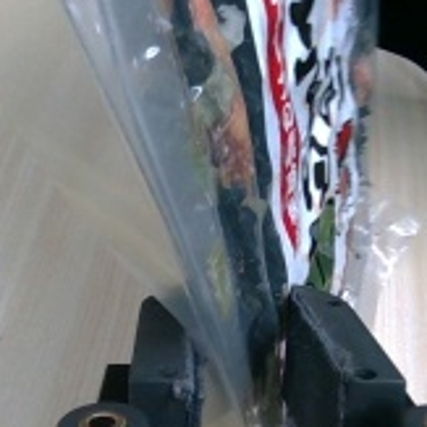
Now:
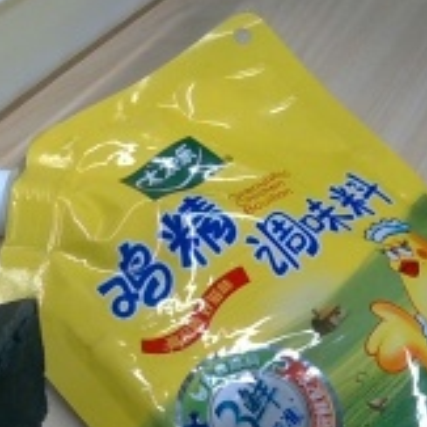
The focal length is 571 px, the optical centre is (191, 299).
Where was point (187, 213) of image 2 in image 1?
out of view
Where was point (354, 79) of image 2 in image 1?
[22, 414]
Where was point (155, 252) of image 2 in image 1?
out of view
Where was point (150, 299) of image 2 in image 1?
out of view
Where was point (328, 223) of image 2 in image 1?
out of view
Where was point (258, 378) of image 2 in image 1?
out of view
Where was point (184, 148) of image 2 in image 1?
out of view
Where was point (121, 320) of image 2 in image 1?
out of view
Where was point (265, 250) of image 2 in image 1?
out of view
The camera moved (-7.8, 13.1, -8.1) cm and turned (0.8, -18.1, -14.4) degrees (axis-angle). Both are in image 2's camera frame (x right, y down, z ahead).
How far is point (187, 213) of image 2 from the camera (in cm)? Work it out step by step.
Same point in image 1: out of view, so can't triangulate
Depth by eye ~ 18.0 cm
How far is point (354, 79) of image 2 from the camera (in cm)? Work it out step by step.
Same point in image 1: (22, 414)
Lens distortion: small
Corrected for the turn = (22, 414) rotated by (-0.8, 18.1, 14.4) degrees = (182, 395)
Parallax in y = 395 - 79 = 316 px
Pixels from centre = 395 - 299 = 96 px
Depth = (focal length * move down - pixels from centre * move ahead) / parallax = (571 * 13.1 - 96 * (-8.1)) / 316 = (7480.1 - (-777.6)) / 316 = 8257.7 / 316 = 26.1 cm
